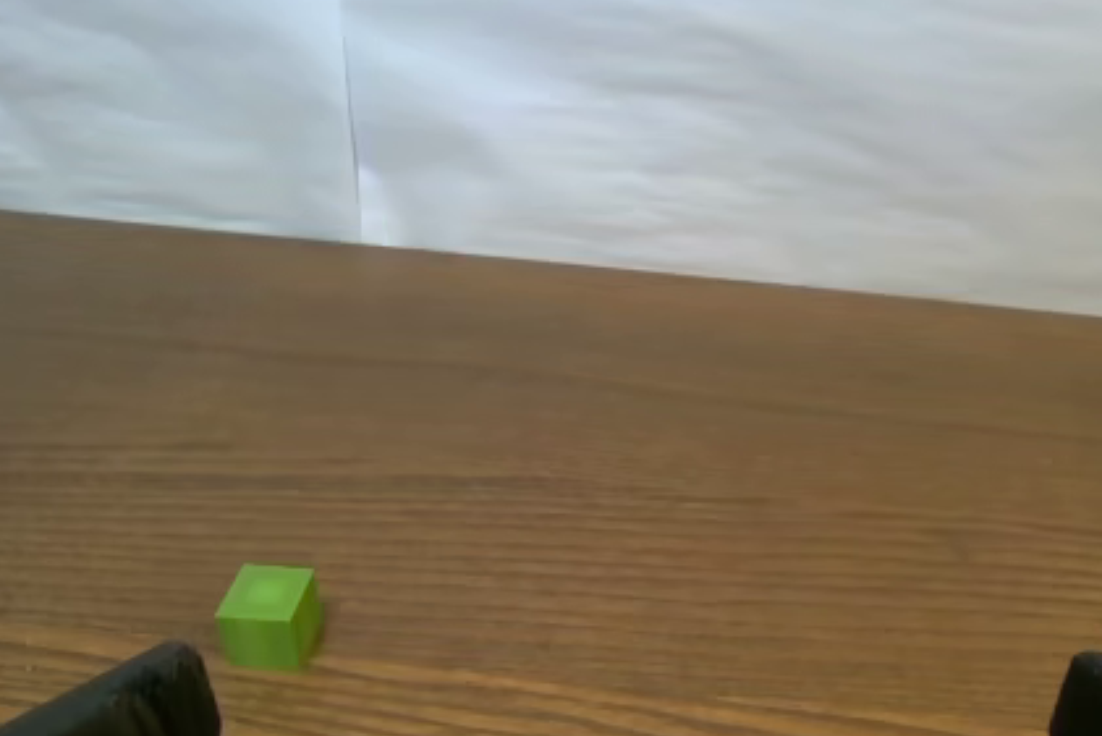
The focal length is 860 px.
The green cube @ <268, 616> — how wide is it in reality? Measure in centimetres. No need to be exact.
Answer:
Approximately 4 cm.
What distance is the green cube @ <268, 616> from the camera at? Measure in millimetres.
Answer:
Approximately 296 mm.
